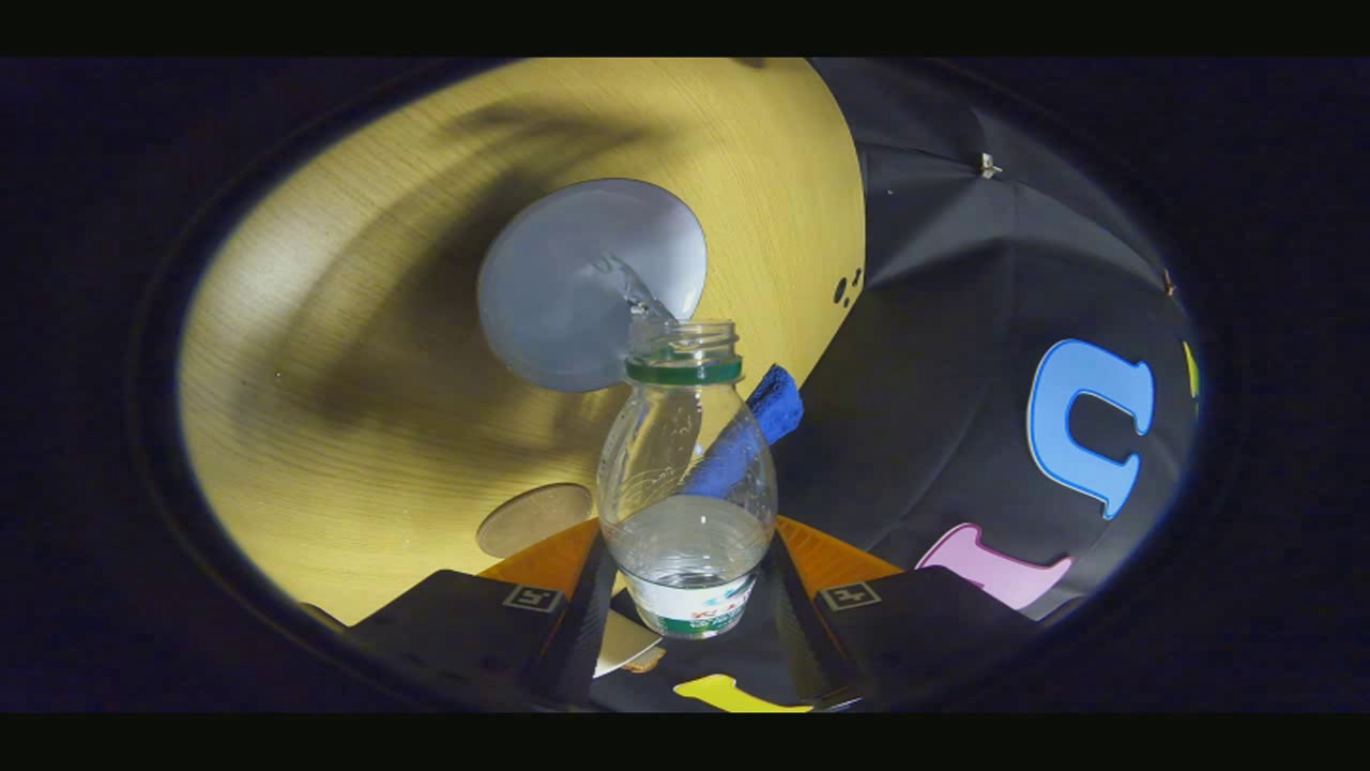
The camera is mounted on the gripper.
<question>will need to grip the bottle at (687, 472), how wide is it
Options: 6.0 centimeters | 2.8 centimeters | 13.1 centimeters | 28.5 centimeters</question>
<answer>6.0 centimeters</answer>
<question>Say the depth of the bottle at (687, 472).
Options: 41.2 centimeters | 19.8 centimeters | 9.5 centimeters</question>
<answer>9.5 centimeters</answer>
